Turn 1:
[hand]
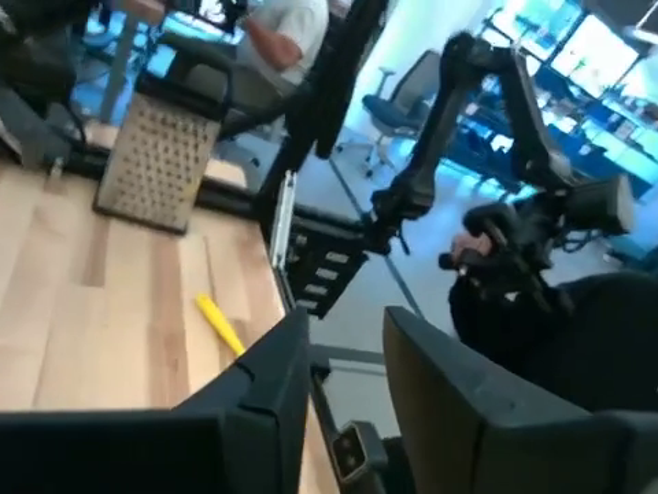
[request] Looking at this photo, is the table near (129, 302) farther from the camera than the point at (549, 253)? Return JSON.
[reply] {"value": false}
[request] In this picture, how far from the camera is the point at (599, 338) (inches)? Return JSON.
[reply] {"value_in": 20.9}
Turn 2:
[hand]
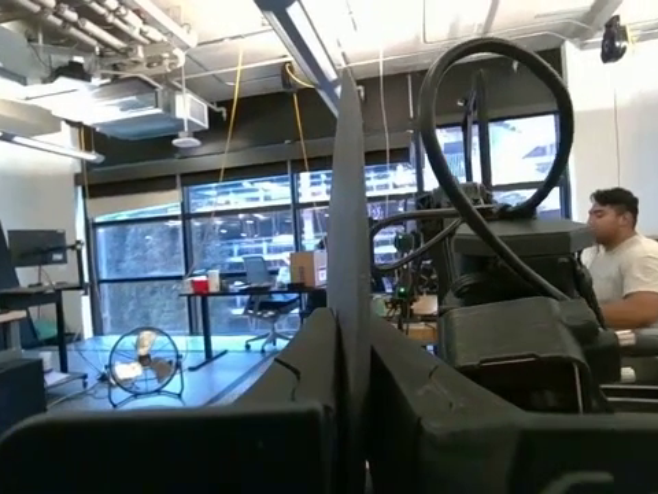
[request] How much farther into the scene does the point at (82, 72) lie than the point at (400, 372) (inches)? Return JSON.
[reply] {"value_in": 140.8}
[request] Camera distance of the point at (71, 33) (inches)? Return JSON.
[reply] {"value_in": 130.2}
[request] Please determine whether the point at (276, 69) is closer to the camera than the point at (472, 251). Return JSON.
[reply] {"value": false}
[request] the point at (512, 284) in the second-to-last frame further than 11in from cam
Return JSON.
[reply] {"value": true}
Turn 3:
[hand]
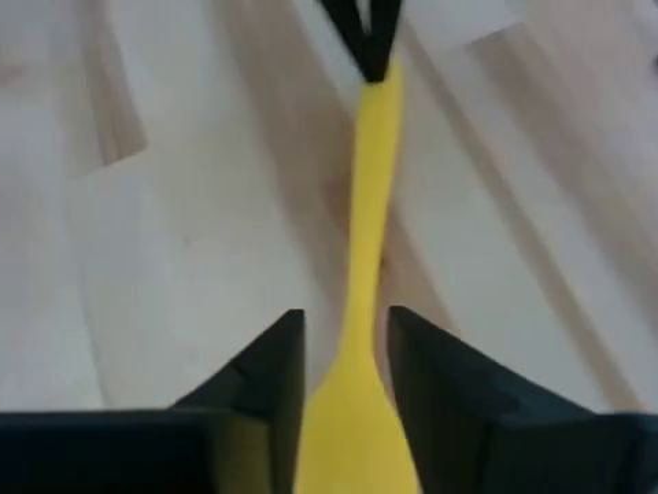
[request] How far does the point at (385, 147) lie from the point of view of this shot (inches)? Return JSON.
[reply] {"value_in": 7.2}
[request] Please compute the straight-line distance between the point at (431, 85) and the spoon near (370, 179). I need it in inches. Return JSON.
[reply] {"value_in": 2.1}
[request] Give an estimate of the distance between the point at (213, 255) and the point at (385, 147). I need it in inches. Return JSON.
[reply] {"value_in": 3.3}
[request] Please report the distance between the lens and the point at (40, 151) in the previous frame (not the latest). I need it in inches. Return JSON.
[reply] {"value_in": 194.5}
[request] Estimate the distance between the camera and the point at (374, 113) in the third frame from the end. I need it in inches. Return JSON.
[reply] {"value_in": 147.3}
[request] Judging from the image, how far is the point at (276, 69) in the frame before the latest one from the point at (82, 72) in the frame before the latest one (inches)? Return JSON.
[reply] {"value_in": 70.5}
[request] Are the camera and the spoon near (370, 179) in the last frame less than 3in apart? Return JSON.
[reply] {"value": false}
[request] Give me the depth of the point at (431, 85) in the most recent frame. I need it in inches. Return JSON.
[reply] {"value_in": 7.7}
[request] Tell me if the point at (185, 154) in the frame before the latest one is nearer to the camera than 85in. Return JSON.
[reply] {"value": false}
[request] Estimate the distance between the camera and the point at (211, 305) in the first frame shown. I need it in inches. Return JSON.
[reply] {"value_in": 20.7}
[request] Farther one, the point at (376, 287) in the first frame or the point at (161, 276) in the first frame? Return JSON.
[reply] {"value": "point at (376, 287) in the first frame"}
